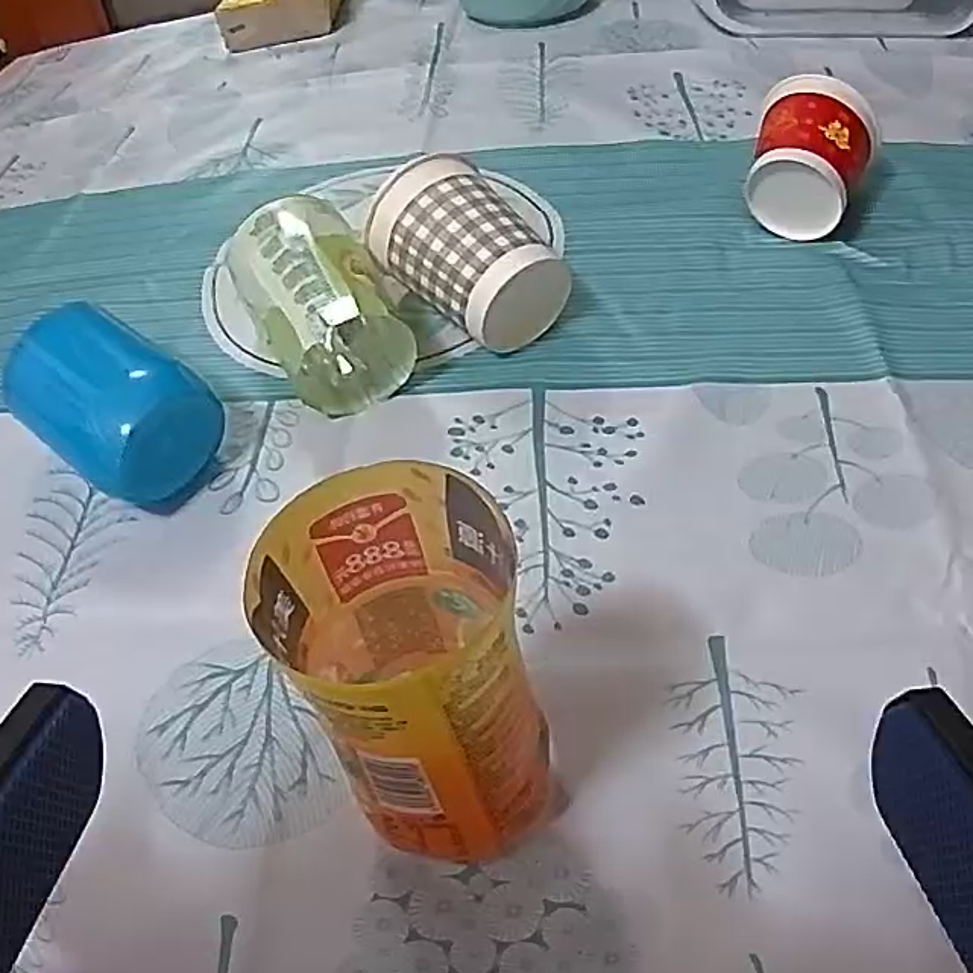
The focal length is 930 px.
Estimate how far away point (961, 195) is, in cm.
62.2
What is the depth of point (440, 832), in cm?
31.8
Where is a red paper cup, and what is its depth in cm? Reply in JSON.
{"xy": [814, 154], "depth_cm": 54.9}
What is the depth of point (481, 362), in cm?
54.8
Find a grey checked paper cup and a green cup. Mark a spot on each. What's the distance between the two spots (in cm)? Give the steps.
Grey checked paper cup: pixel (468, 257), depth ≈ 51.5 cm
Green cup: pixel (321, 305), depth ≈ 49.4 cm
Offset in the image plane ≈ 8.4 cm
Depth offset = 51.5 − 49.4 = 2.1 cm
Distance = √(offset in the image plane² + depth offset²) = √(8.4² + 2.1²) = 8.7 cm
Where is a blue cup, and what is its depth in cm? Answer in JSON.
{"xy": [111, 404], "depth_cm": 46.2}
